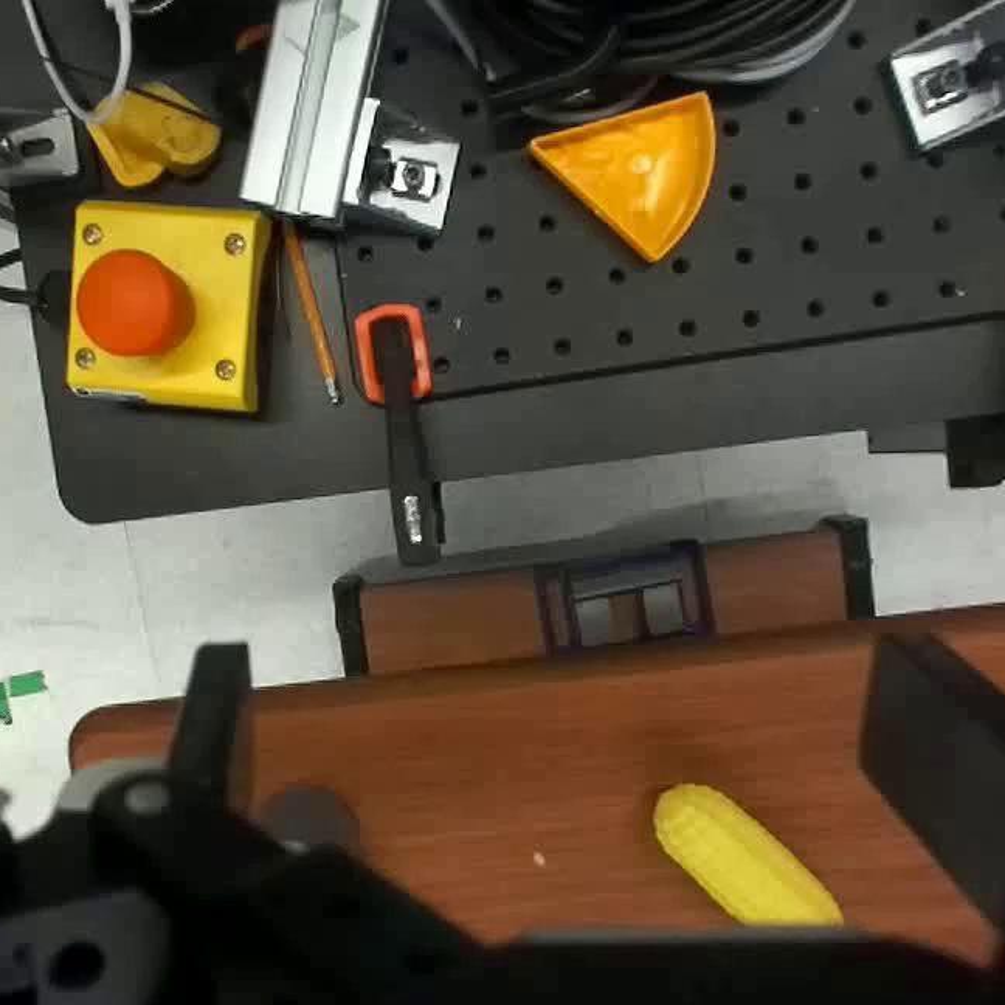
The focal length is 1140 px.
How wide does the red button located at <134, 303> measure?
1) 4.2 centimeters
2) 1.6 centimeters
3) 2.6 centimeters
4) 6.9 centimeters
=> 1) 4.2 centimeters
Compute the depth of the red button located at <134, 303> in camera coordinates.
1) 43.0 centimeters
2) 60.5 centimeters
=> 1) 43.0 centimeters
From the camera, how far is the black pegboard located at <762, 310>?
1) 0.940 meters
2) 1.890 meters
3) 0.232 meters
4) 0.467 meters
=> 4) 0.467 meters
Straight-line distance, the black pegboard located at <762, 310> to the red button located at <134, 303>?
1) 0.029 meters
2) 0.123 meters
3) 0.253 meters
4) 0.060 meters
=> 3) 0.253 meters
